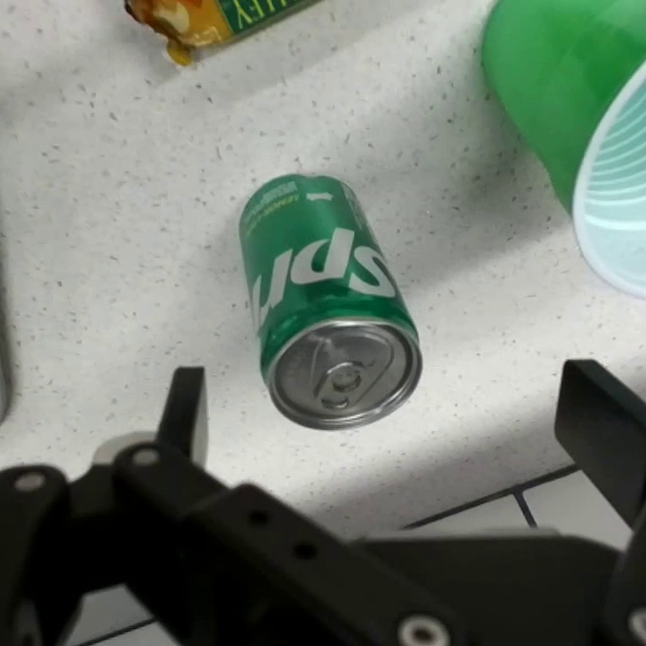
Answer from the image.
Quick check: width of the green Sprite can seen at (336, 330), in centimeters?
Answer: 5.2 cm
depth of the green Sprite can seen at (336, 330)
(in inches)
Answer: Looks like 8.3 in.
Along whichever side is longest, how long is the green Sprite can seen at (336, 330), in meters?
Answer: Roughly 0.105 m at its longest.
